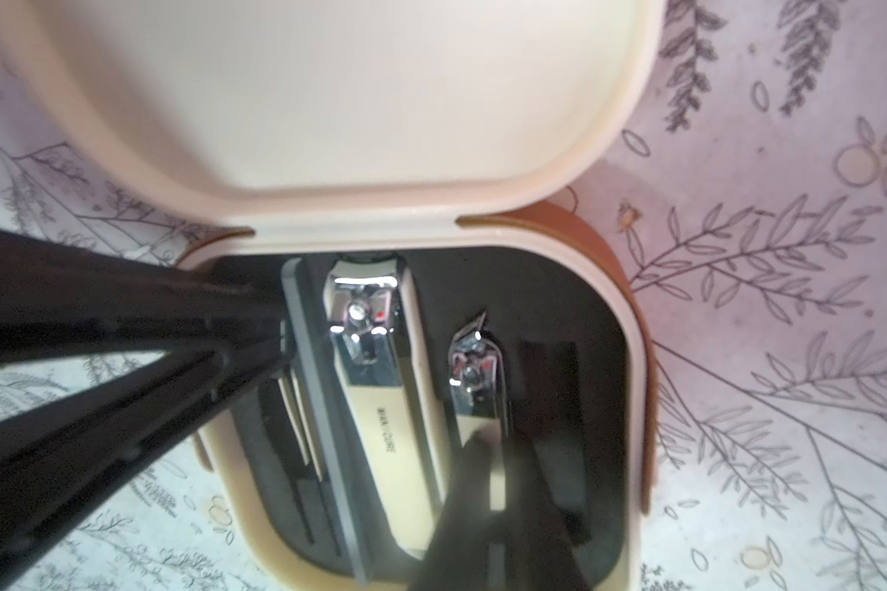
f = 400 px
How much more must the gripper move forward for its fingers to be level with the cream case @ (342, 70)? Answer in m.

About 0.012 metres

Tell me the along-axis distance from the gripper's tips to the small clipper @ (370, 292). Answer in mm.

About 8 millimetres

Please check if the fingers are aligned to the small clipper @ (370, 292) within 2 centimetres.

No

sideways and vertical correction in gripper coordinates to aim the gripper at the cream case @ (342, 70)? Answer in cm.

Left 2.8 centimetres, then up 8.1 centimetres

